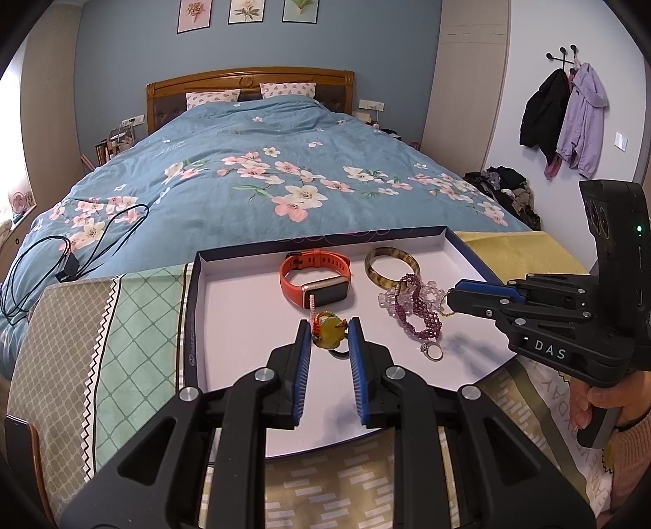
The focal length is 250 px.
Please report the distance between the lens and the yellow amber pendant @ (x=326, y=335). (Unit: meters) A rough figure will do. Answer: Roughly 0.12 m.
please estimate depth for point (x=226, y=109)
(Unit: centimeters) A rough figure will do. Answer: Roughly 143 cm.
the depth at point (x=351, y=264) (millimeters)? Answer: Roughly 269 mm.
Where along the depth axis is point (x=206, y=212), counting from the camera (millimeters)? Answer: Roughly 419 mm.
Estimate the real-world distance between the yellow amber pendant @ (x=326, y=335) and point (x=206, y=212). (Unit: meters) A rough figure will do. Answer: Roughly 0.39 m.
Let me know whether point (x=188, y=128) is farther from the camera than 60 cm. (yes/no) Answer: Yes.
